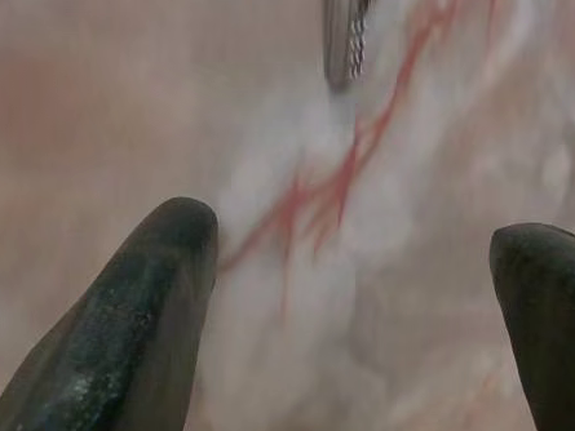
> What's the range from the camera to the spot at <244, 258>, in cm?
13.7 cm.
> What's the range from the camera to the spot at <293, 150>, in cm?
13.7 cm.
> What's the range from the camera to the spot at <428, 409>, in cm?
21.0 cm.
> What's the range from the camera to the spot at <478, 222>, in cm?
19.7 cm.
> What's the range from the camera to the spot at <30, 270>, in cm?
10.7 cm.
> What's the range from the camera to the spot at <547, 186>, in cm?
22.3 cm.
